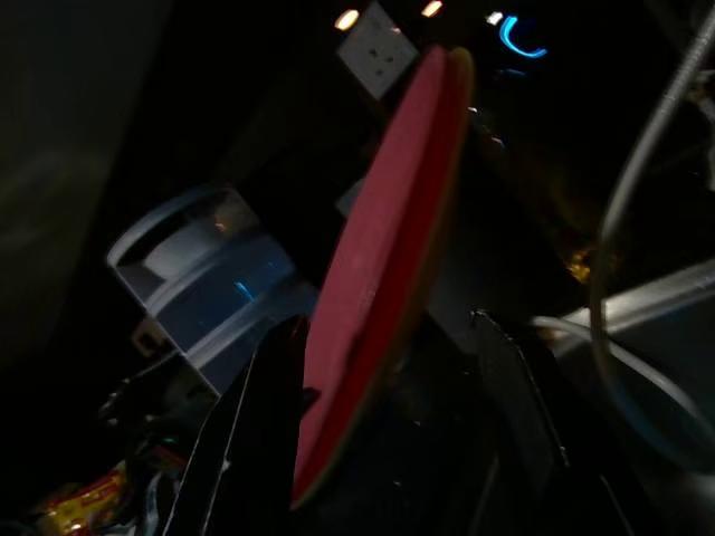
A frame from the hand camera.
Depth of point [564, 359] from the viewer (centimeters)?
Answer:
Roughly 46.6 centimeters.
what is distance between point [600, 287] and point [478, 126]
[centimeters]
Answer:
Around 21.7 centimeters, point to point.
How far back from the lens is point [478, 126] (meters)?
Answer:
The camera is 0.468 meters from point [478, 126].
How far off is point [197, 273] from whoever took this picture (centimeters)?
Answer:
Its depth is about 67.8 centimeters.
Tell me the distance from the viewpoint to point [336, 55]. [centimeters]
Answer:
Approximately 60.6 centimeters.
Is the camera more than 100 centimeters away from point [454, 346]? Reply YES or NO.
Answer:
NO
